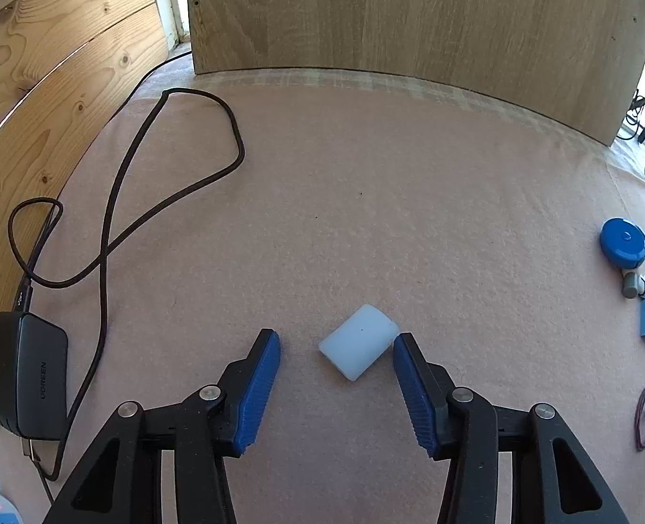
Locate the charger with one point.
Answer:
(29,376)

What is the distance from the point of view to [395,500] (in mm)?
93

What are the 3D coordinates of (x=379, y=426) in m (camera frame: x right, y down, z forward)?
(0.024, 0.071, 0.110)

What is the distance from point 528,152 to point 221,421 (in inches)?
11.36

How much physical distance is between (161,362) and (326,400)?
0.263 ft

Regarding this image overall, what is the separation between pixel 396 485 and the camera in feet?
0.318

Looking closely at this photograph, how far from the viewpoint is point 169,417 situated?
0.227 ft

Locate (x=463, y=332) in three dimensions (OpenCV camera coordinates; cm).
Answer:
(7.0, 3.5, 13.0)

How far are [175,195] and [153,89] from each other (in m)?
0.195

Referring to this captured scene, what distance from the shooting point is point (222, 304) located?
134mm

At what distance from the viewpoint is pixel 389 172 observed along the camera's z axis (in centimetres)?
17.6

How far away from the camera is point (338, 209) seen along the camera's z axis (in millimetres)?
161

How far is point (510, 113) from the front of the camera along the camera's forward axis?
0.755 ft

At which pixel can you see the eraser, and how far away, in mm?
[359, 341], 117 mm

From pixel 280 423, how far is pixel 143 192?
6.41 inches

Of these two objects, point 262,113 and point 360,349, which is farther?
point 262,113

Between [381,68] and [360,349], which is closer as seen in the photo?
[360,349]

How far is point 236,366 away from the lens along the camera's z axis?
0.091 metres

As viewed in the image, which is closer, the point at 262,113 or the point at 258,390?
the point at 258,390
